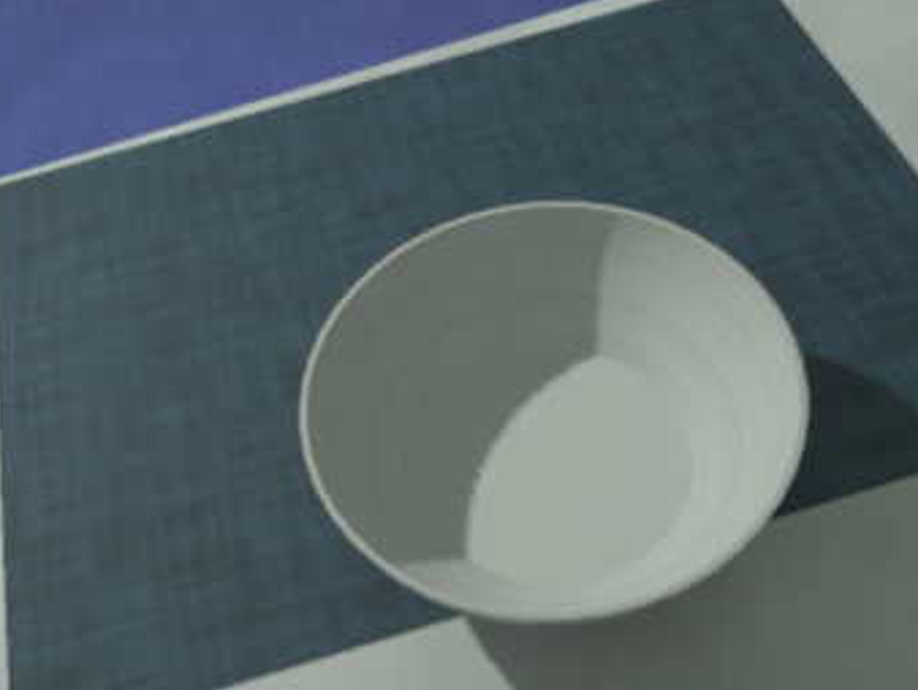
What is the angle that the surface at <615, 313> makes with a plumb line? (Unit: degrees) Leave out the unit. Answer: 42
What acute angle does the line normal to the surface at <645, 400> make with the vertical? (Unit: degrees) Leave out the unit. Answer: 1
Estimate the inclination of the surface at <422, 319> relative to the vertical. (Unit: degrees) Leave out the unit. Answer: 36
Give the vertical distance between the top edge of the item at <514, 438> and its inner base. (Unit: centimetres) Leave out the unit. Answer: 3.8
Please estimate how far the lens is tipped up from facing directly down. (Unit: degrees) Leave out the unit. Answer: 38
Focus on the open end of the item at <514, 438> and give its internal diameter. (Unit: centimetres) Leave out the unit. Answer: 13.1
